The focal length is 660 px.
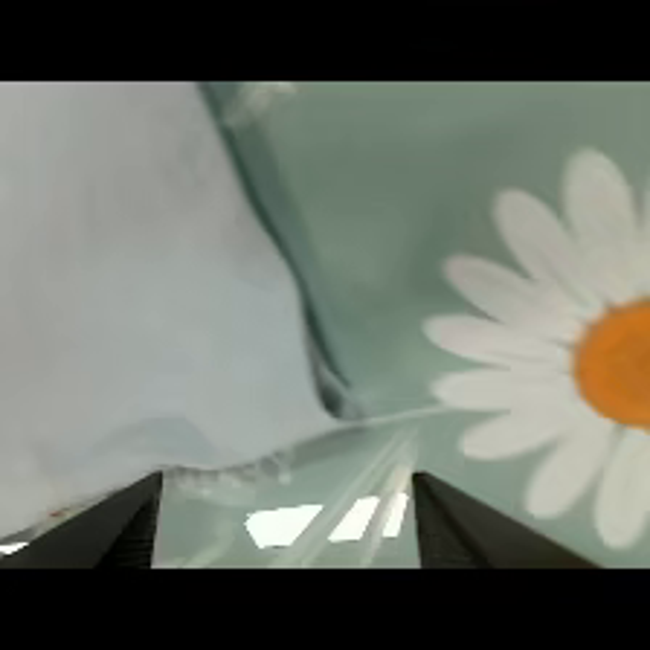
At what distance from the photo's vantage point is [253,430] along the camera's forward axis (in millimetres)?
285

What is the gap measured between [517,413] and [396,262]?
0.062 metres

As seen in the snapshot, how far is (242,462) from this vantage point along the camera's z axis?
0.300m

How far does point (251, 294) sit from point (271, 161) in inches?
2.03

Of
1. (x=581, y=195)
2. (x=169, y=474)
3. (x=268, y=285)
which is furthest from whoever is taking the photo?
(x=169, y=474)

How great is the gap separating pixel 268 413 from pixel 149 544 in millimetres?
103

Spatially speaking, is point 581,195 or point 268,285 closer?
point 581,195

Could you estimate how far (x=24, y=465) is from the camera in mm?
367

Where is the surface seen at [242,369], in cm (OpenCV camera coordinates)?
(-1.6, 0.4, 27.1)

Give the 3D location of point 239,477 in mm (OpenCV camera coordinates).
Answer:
(-20, 54, 306)

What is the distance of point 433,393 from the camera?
0.228m

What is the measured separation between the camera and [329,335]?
24.0cm

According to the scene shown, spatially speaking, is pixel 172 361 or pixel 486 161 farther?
pixel 172 361

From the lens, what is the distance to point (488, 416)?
0.220m

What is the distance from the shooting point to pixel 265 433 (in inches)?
11.10

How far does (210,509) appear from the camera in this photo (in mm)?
331

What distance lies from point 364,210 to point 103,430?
19.7 cm

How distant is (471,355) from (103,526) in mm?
125

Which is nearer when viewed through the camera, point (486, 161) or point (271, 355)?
point (486, 161)

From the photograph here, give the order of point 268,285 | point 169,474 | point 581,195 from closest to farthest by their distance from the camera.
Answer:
point 581,195
point 268,285
point 169,474

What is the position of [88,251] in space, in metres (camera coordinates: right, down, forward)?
(-0.084, -0.048, 0.287)

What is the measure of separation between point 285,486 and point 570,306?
0.149 metres

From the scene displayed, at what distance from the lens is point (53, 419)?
35.3 centimetres
